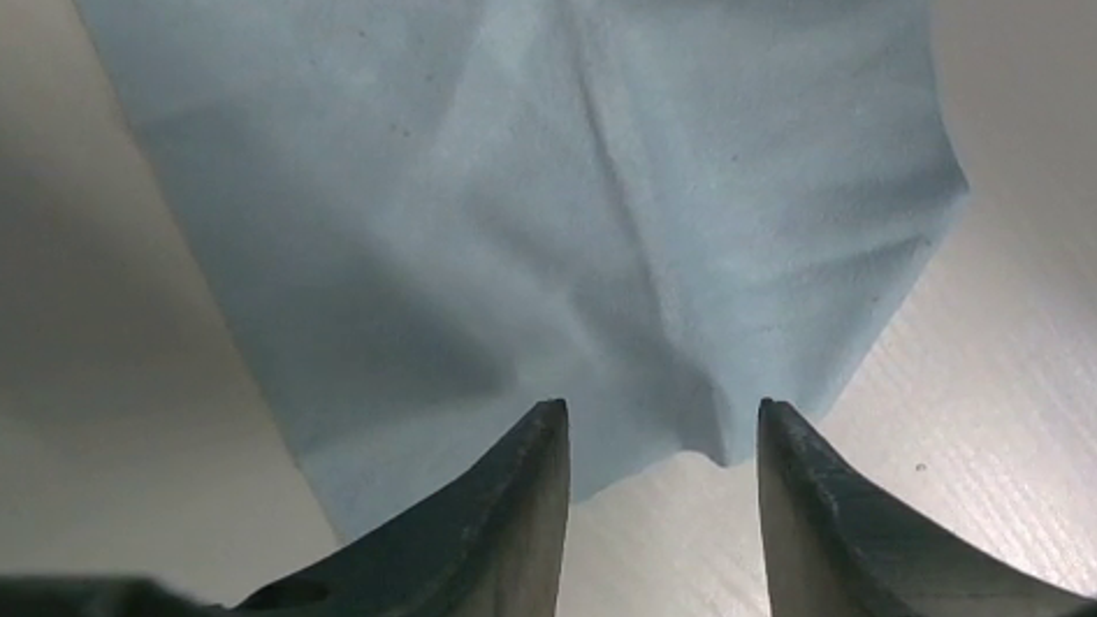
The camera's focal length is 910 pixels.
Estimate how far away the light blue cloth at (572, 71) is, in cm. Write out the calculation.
Physical size ~ 13.0 cm
Endpoints: (146, 147), (927, 9)
Size in the image = sqrt((927 - 146)**2 + (147 - 9)**2) = 793 px
Distance from the camera = focal length * physical size / size in the image = 910 * 13.0 / 793 = 14.9 cm
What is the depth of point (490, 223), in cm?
14.7
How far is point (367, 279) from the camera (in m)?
0.142
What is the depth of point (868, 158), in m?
0.167
